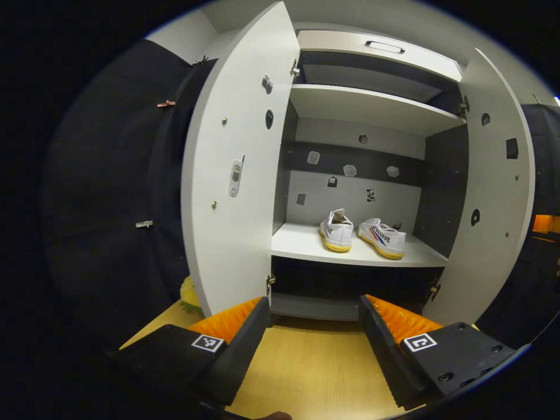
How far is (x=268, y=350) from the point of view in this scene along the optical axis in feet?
1.258

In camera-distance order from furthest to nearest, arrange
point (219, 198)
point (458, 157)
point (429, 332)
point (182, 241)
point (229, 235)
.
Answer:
point (182, 241)
point (458, 157)
point (229, 235)
point (219, 198)
point (429, 332)

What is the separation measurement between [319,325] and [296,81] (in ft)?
2.730

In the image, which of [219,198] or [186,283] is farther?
[186,283]

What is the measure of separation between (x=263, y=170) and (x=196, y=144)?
0.588ft

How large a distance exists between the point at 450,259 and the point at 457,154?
33.1 cm

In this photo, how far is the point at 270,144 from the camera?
1.072ft

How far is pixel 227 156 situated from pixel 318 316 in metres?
0.456

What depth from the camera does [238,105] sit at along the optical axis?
187 millimetres

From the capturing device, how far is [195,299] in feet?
1.639

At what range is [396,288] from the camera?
0.497m

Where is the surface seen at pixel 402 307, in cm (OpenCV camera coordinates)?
(34.5, 33.4, 38.9)

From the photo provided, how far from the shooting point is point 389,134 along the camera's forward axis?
550 millimetres

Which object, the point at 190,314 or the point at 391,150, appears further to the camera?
the point at 391,150

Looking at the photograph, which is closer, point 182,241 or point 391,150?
point 391,150

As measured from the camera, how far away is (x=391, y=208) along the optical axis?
592 mm

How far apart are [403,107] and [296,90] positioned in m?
0.294

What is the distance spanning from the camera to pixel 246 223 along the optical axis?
282mm

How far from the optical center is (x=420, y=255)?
1.225 feet

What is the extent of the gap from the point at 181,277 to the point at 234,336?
1058 mm

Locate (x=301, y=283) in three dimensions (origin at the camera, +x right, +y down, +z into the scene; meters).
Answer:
(0.062, 0.276, 0.569)

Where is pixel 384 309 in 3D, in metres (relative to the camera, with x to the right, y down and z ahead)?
(0.071, 0.082, 0.100)

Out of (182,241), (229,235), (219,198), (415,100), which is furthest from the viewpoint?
(182,241)
